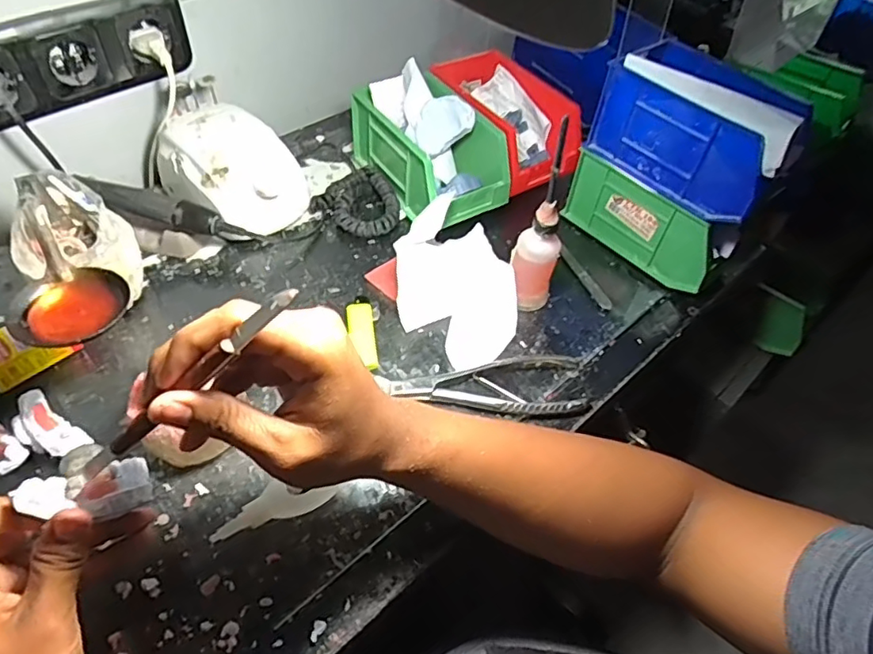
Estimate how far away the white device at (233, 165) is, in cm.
58.7
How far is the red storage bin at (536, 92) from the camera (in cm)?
64.0
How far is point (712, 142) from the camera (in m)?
0.49
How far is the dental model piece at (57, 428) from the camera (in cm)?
42.2
